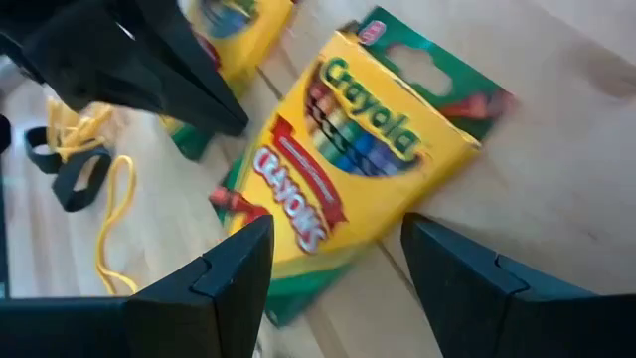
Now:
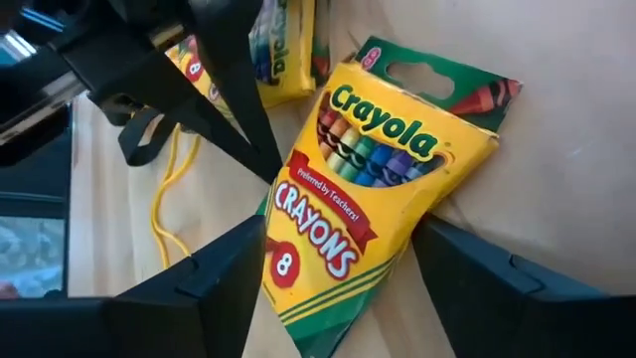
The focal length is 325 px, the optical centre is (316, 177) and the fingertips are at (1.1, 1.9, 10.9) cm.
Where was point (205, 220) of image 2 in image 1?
[149, 253]
